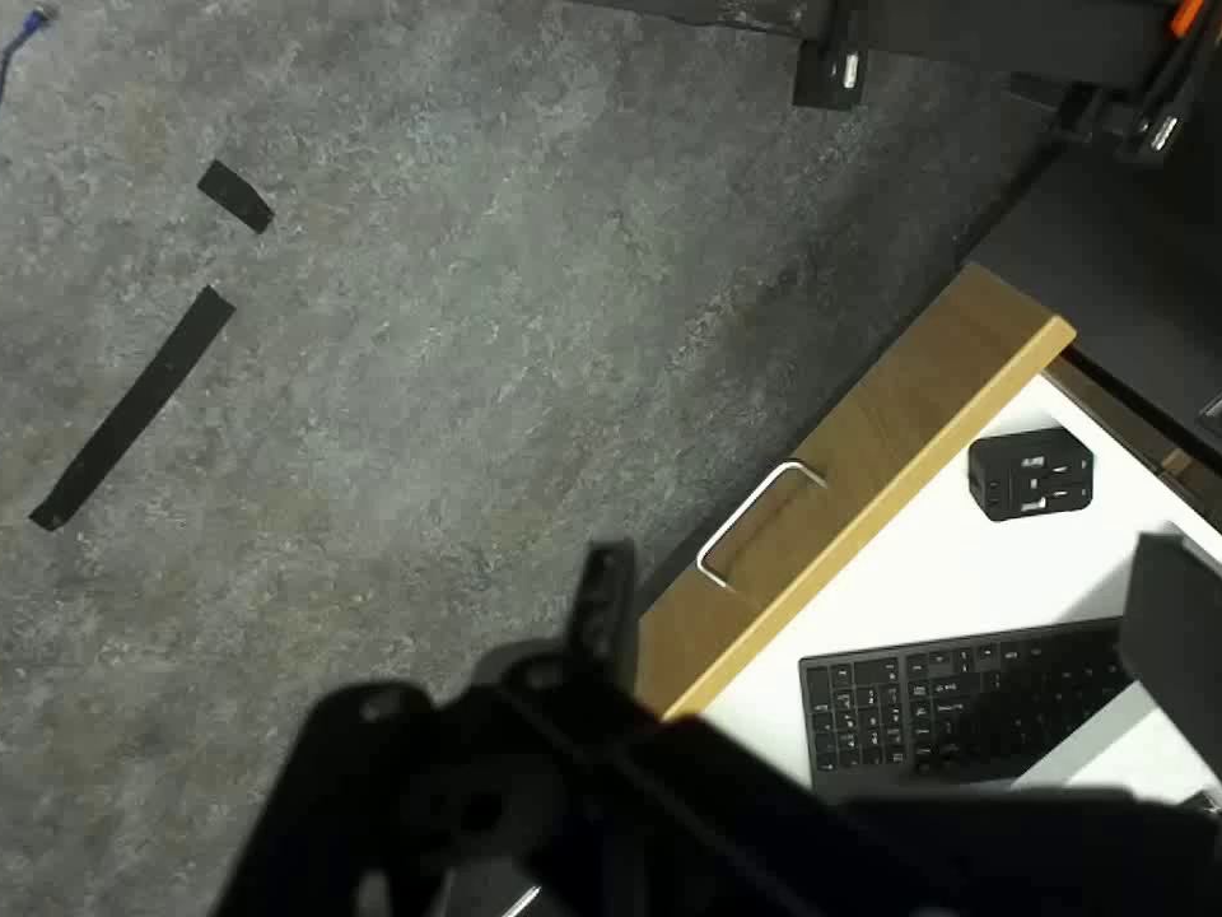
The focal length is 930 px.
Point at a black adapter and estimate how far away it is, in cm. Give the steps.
Pixel: (1031, 473)
Edges: (968, 482), (1094, 464)
Size in pixels = √((1094 - 968)² + (482 - 464)²) = 127 px
True size ≈ 8.8 cm
Depth = focal length × true size / size in pixels = 930 × 8.8 / 127 = 64.4 cm
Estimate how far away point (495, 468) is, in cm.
146.4
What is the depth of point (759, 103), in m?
1.26
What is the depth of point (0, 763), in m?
1.64
